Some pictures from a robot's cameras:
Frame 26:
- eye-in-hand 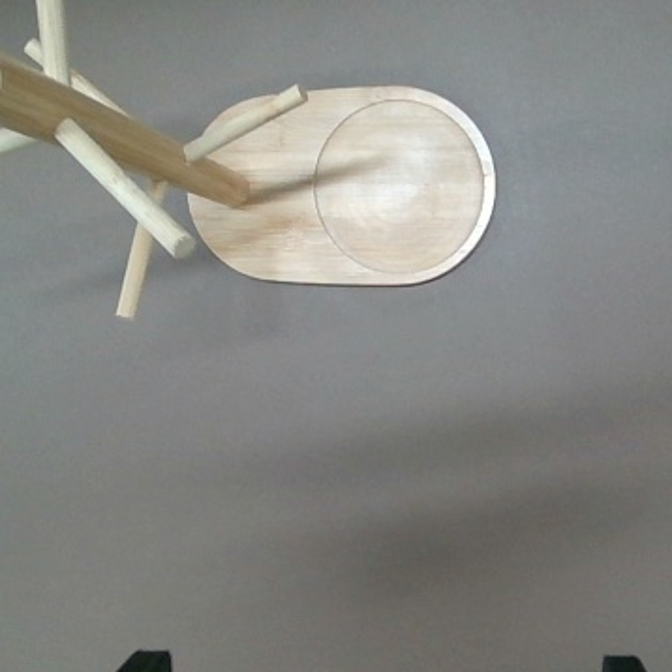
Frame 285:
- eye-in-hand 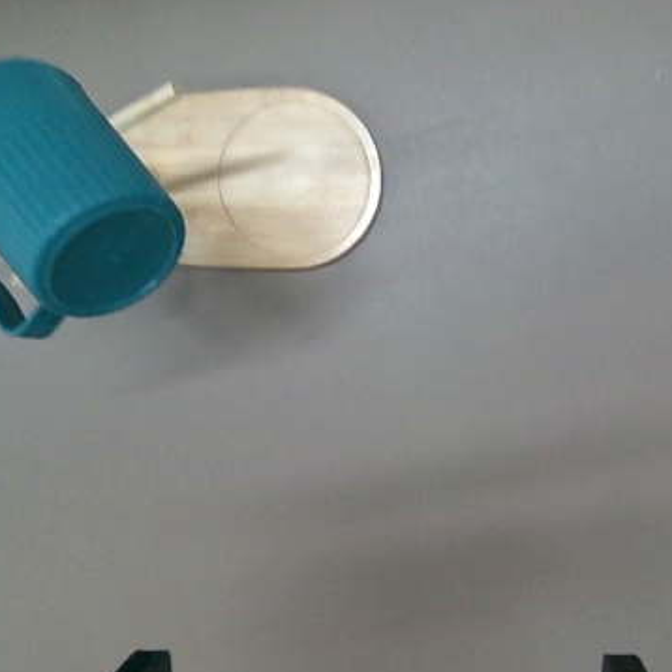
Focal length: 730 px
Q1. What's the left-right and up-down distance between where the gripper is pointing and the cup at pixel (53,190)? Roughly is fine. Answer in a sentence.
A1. The move is 15cm left and 14cm up.

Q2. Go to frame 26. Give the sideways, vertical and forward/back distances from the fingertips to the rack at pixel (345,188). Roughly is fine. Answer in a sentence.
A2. Shift 5cm left, 17cm up and 36cm forward.

